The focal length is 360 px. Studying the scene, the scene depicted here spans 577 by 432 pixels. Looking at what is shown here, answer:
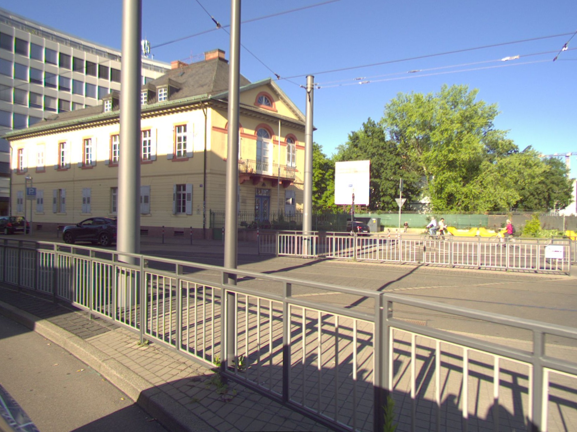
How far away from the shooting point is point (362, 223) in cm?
4409

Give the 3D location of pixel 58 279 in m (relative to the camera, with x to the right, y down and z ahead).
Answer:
(-5.39, 1.45, 8.36)

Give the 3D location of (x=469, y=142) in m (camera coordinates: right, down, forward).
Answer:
(24.19, -9.60, 48.56)

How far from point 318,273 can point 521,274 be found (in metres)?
5.59

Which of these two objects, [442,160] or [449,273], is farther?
[442,160]

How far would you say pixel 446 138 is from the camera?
48732 mm

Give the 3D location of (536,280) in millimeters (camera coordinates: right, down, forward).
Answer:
(6200, 1575, 9105)

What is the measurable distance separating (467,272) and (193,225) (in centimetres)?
1793

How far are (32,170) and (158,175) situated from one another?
1695 centimetres

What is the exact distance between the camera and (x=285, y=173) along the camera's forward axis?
28307mm

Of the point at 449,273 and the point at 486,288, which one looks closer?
the point at 486,288

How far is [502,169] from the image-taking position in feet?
173

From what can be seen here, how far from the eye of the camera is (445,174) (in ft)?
173

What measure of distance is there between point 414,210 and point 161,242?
6205 cm

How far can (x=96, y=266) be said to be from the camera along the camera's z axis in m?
10.8

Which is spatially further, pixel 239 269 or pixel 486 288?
pixel 239 269

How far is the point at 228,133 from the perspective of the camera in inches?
123

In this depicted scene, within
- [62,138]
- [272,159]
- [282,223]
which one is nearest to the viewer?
[282,223]

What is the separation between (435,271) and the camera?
10.5 m

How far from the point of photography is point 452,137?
163ft

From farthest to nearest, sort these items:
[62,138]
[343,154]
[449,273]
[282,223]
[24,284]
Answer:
[343,154]
[62,138]
[282,223]
[449,273]
[24,284]

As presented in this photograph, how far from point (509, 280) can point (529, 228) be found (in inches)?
1237

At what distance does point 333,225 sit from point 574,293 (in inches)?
565
